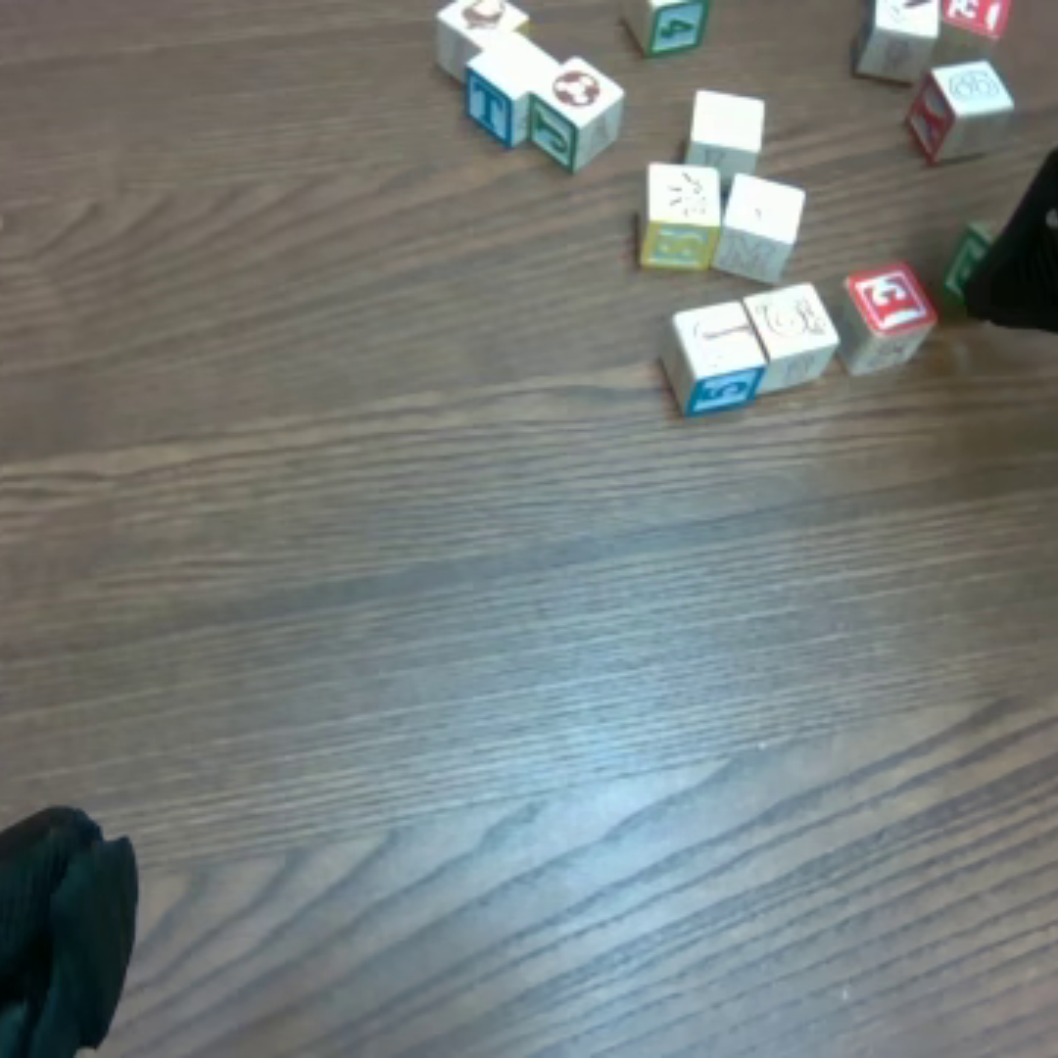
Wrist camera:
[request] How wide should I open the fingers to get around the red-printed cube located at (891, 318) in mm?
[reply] About 35 millimeters.
